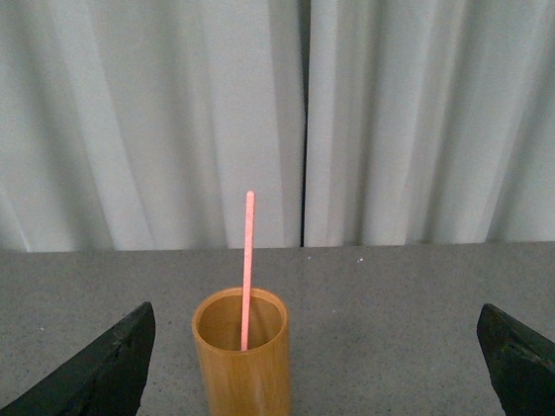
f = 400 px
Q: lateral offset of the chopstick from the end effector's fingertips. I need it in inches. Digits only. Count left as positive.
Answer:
1.4
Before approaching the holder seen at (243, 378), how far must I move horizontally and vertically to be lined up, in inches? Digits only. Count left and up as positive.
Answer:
(1.4, -7.5)
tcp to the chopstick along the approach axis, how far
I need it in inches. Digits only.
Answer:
8.6
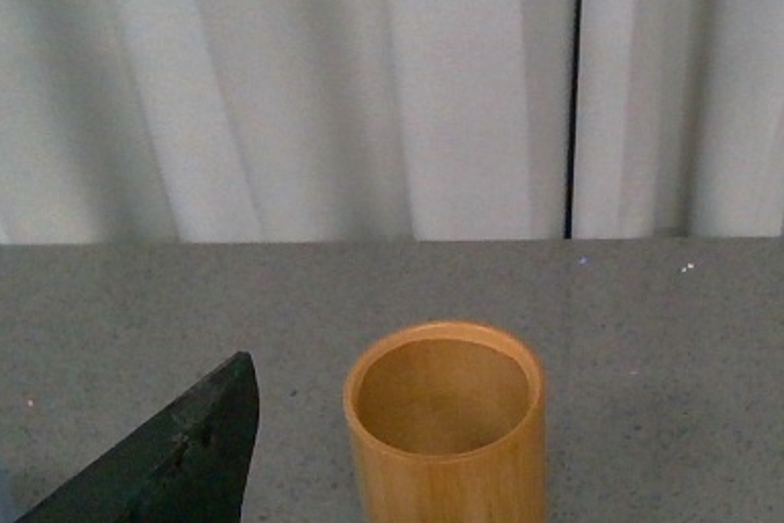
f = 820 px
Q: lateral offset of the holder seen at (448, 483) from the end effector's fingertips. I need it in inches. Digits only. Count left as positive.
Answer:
1.2
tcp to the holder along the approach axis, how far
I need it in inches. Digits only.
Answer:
5.2
